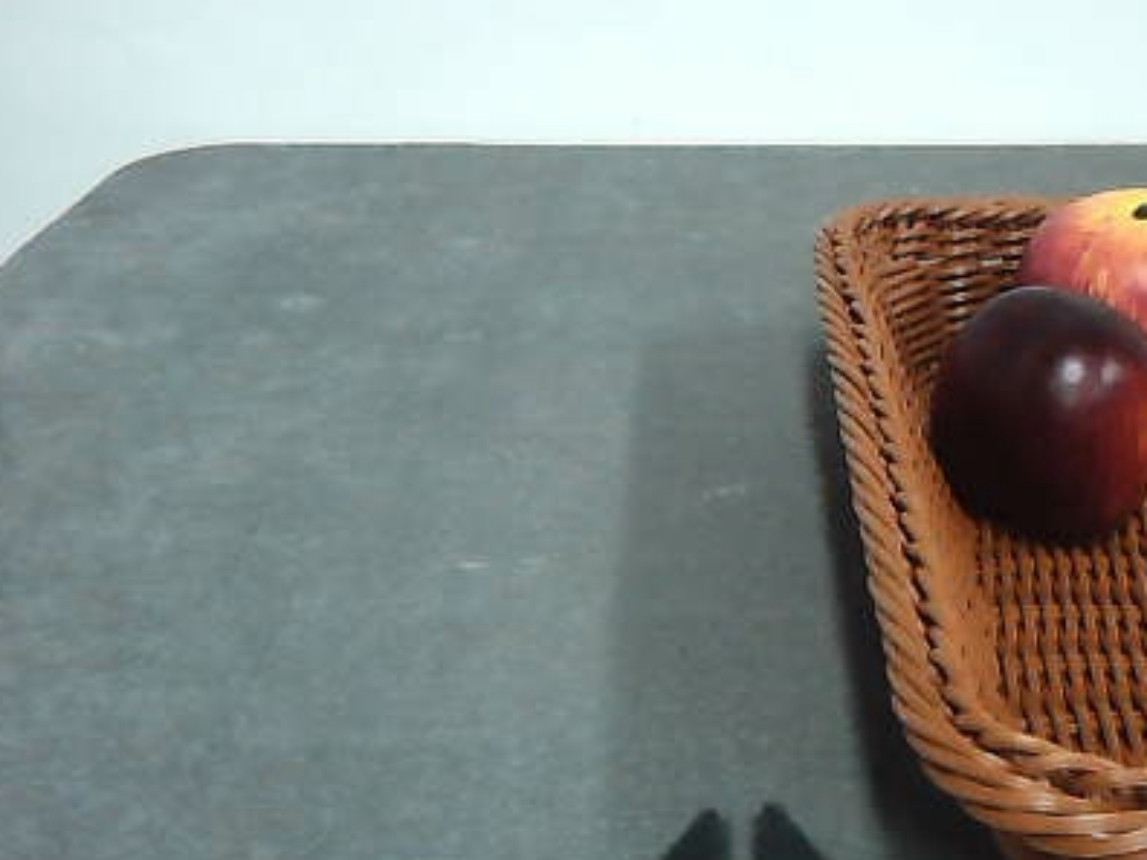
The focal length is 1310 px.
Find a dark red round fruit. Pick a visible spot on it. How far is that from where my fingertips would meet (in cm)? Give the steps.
Where the fingertips would meet: at (753, 847), depth ≈ 12.3 cm
Dark red round fruit: at (1052, 406), depth ≈ 33.1 cm
Ahead = object depth − fingertip depth = 33.1 − 12.3 = 20.8 cm
Right of the fingertips ≈ 7.7 cm
Down from the fingertips ≈ -6.1 cm
Distance = √(ahead² + right² + down²) = √(20.8² + 7.7² + (-6.1)²) = 23.0 cm
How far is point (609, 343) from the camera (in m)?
0.492
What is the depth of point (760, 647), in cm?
33.6
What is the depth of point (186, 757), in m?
0.300
